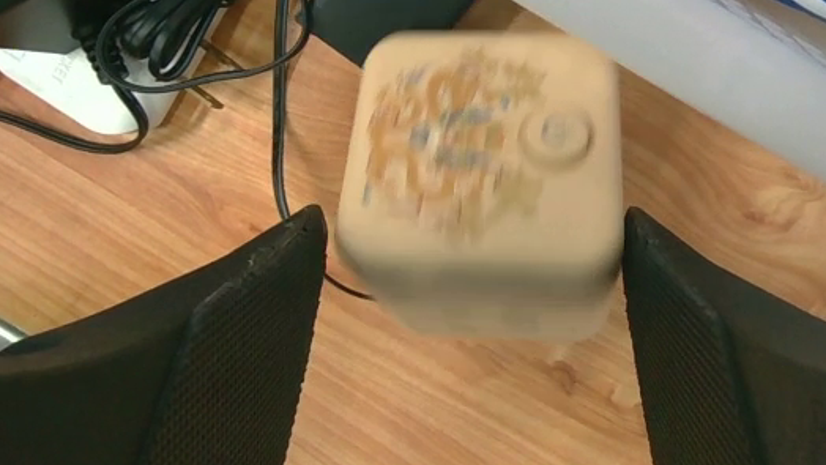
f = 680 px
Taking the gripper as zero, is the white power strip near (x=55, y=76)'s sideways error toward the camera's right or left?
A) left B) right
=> A
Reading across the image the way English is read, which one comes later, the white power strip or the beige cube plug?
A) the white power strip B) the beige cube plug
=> B
